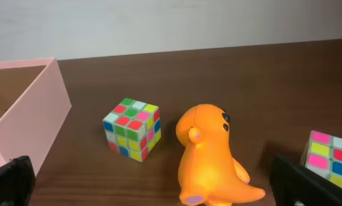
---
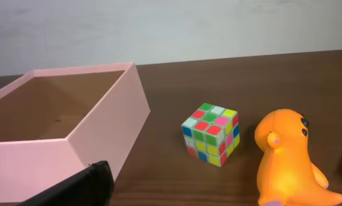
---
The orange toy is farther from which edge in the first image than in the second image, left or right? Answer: right
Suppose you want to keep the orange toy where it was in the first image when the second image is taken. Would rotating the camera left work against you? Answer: yes
